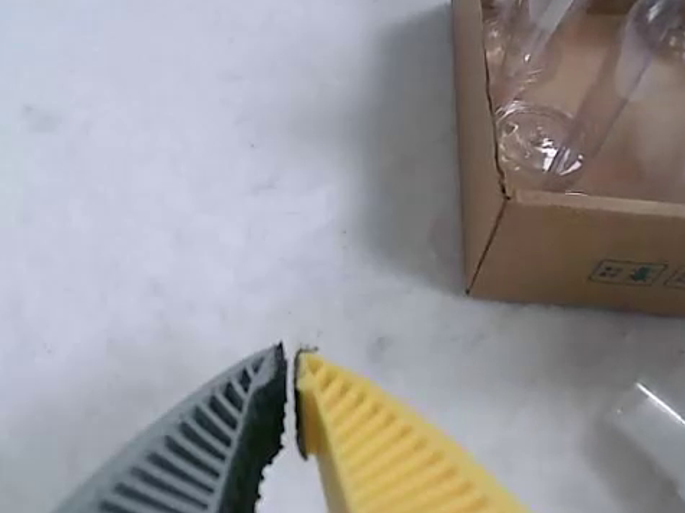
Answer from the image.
Question: Find the distance between the point at <103, 229> and the camera. No need to be exact.
Answer: 11 inches

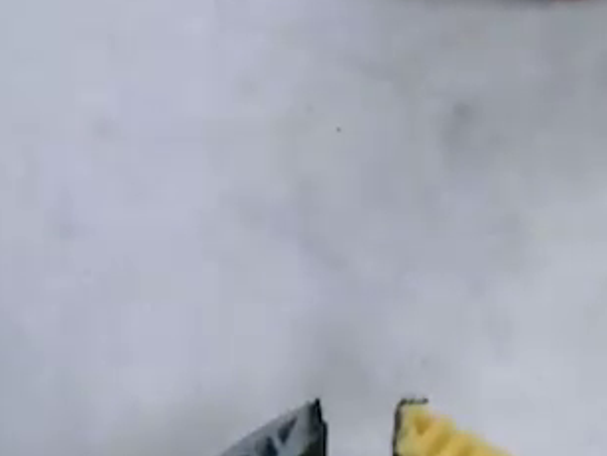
Question: Find the distance between the point at <20, 369> and the camera. No need to be exact.
Answer: 9 inches

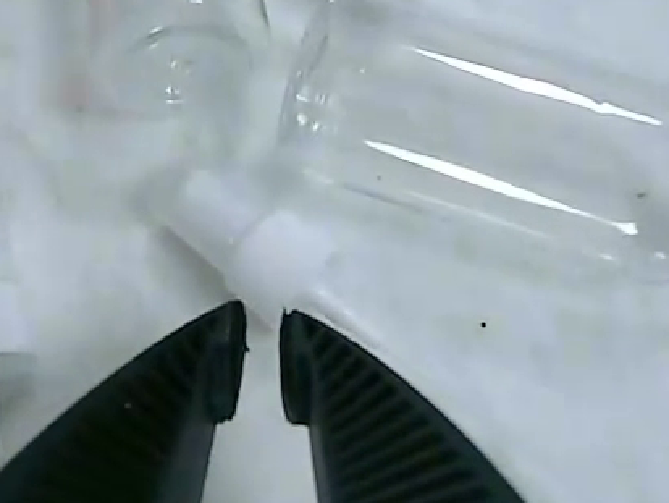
Question: Find the distance between the point at <139, 434> and the camera. No need to be exact.
Answer: 4 inches

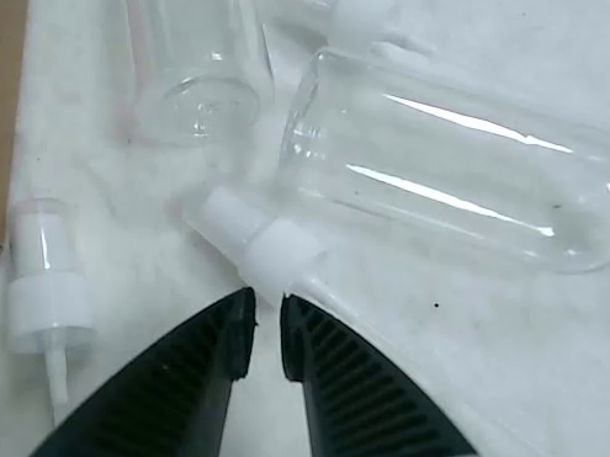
Question: Find the distance between the point at <345, 224> and the camera. No need to be exact.
Answer: 7 inches

